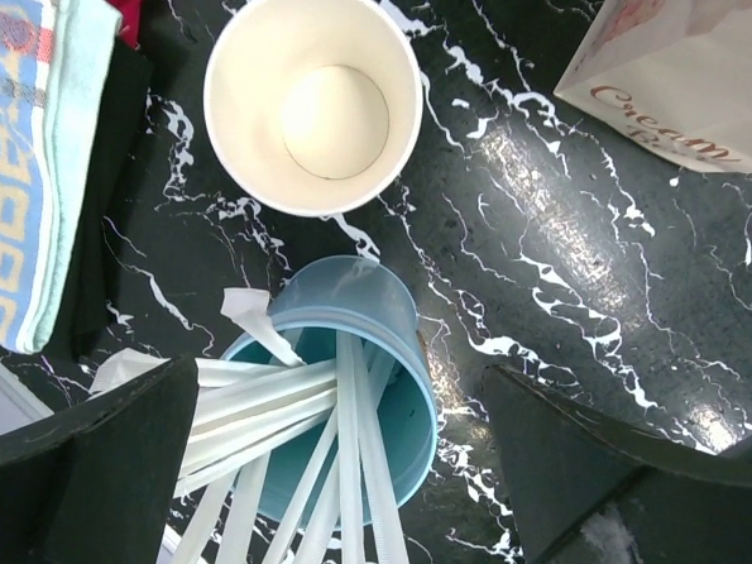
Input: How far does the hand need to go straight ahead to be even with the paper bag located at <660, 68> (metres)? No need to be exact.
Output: 0.13 metres.
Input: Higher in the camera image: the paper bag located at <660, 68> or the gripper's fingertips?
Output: The paper bag located at <660, 68>.
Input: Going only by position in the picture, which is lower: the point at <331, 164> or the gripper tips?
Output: The gripper tips.
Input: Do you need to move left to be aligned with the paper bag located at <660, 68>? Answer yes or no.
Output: No.
